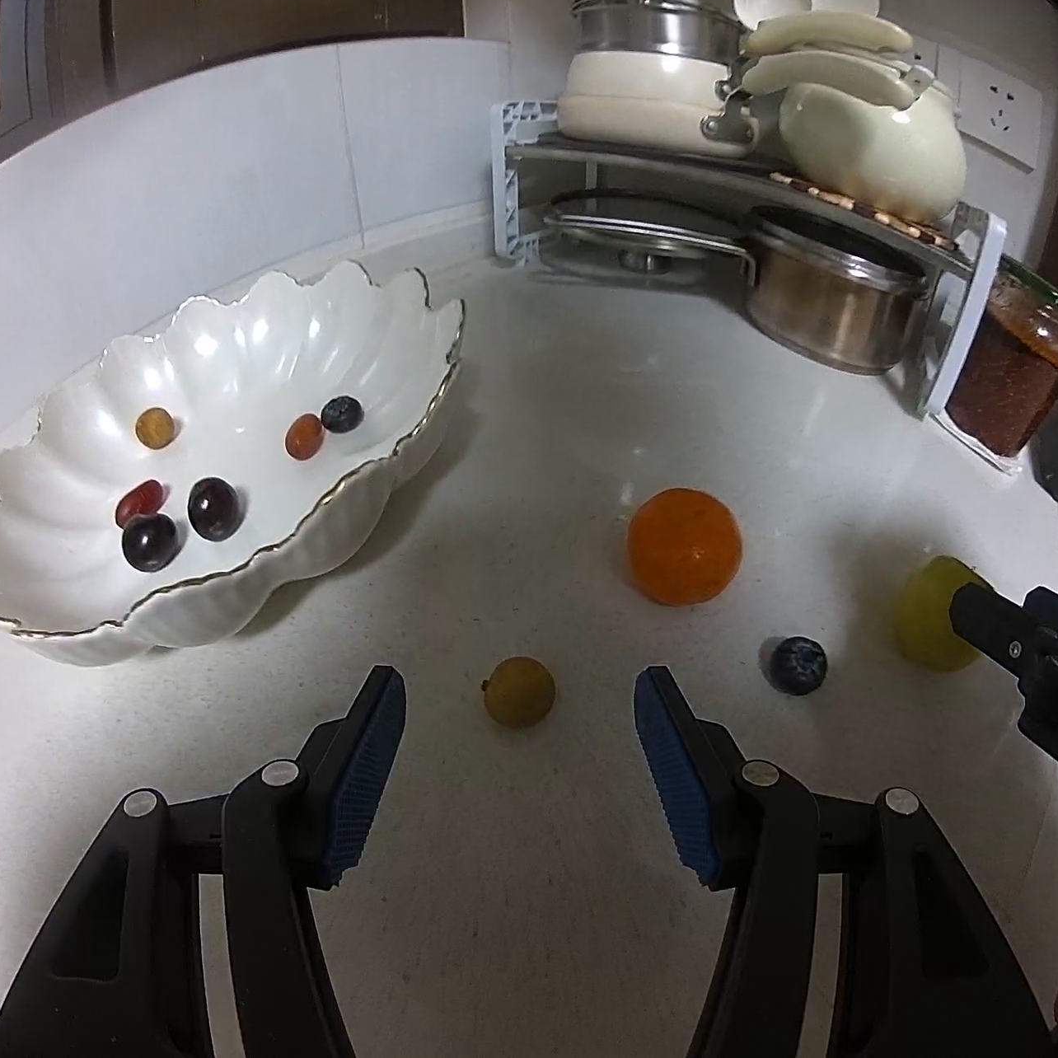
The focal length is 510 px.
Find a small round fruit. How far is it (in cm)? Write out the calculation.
Pixel: (517, 691)
Edges: (493, 719), (545, 667)
Size in pixels = sqrt((545 - 493)^2 + (719 - 667)^2) = 74 px
True size ≈ 2.3 cm
Distance from the camera = focal length * true size / size in pixels = 510 * 2.3 / 74 = 15.9 cm
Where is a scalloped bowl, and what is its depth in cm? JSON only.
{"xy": [234, 372], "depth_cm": 28.4}
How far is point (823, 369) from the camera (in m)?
0.316
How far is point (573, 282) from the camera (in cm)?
40.7
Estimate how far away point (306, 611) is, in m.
0.190
